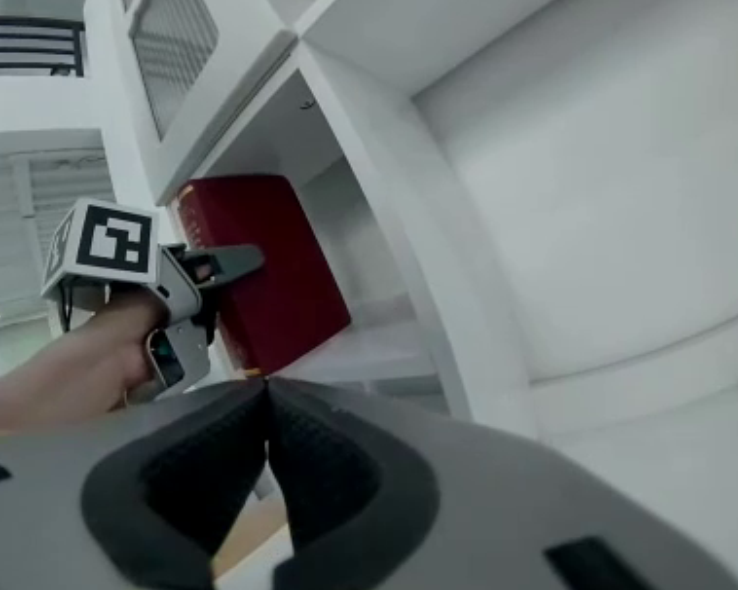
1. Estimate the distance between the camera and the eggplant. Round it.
I don't see an eggplant.
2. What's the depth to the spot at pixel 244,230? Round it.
29 centimeters.
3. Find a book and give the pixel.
275,267
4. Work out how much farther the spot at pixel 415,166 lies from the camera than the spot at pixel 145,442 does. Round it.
19 centimeters.
